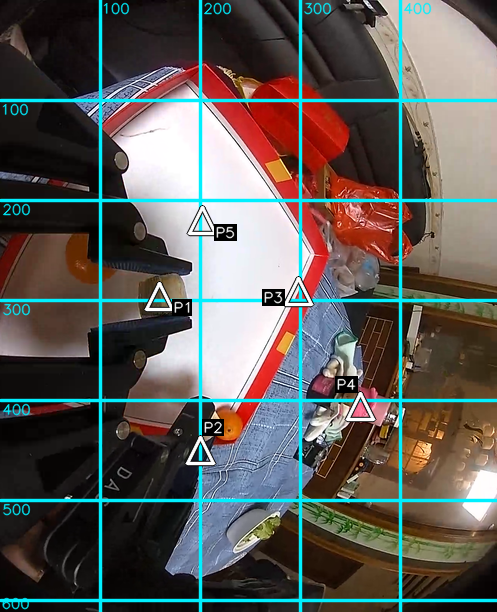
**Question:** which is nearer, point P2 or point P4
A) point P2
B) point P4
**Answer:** A) point P2

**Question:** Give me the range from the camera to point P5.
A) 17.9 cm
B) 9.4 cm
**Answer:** A) 17.9 cm

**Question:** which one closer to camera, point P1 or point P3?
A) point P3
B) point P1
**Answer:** B) point P1

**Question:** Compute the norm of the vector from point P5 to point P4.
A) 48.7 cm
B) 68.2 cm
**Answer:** A) 48.7 cm

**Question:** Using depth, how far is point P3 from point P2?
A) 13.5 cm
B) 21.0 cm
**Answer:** B) 21.0 cm

